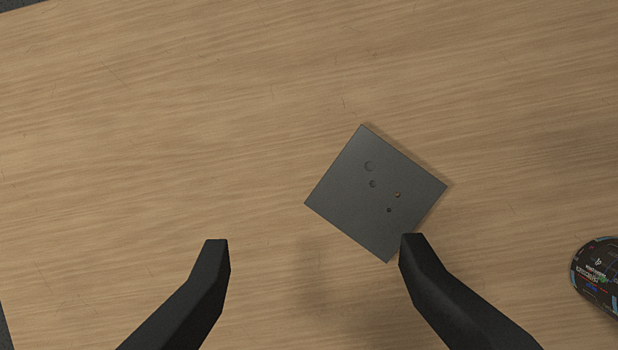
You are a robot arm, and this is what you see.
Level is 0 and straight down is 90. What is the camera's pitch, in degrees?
81
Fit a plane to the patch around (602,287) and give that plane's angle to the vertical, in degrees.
0
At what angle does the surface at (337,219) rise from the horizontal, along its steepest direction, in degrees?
0
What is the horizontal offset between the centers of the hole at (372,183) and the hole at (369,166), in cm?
1.7
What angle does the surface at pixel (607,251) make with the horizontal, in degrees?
90
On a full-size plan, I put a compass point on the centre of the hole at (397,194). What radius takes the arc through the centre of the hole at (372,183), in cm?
2.6
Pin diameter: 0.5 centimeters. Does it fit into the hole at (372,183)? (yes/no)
Yes
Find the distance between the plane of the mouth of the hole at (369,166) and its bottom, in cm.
0.3
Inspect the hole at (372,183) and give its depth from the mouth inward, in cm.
0.4
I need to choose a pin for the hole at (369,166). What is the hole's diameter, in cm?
1.0
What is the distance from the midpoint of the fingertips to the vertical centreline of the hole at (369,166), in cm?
4.2
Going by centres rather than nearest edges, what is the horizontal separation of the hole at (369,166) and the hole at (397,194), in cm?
3.8
